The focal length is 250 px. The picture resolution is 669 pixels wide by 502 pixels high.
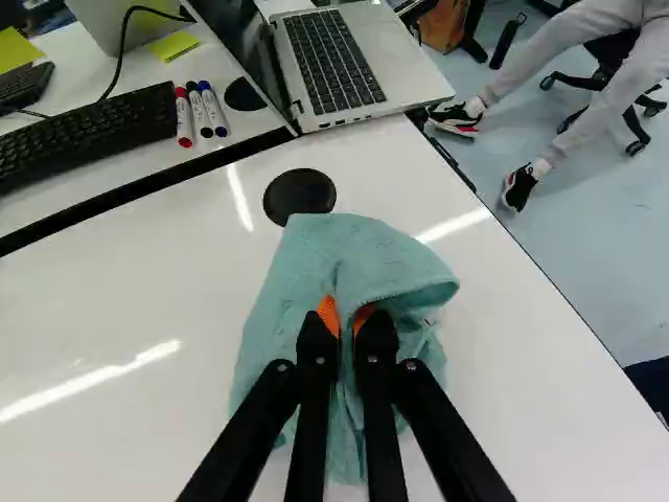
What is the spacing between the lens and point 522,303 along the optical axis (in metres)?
0.245

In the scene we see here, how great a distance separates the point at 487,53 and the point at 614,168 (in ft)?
3.780

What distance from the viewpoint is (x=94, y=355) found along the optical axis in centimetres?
23.9

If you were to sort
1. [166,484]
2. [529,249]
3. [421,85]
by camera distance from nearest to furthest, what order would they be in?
[166,484] → [421,85] → [529,249]

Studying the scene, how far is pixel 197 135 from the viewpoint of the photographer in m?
0.355

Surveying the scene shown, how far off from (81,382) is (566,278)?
1460mm

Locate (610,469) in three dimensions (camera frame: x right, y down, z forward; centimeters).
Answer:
(21.4, 16.7, 18.7)

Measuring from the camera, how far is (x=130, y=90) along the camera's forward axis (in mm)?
408

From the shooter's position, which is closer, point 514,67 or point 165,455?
point 165,455

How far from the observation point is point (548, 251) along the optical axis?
1.113 m

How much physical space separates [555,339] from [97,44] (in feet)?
2.673

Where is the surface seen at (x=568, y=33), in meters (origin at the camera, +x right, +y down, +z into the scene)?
(0.961, -0.973, 1.018)

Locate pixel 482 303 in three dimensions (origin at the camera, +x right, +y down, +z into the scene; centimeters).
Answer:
(13.6, 4.3, 24.6)

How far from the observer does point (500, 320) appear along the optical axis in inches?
9.42

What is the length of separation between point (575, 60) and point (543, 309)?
2.530 meters

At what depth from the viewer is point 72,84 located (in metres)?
0.418

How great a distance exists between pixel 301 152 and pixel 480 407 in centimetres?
34.7

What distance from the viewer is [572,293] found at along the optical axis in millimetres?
1032

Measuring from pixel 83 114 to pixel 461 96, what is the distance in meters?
1.827

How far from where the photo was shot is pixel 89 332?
24.9 cm

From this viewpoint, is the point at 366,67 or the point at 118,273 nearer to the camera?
the point at 118,273

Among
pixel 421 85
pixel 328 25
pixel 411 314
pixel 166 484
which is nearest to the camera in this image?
pixel 411 314
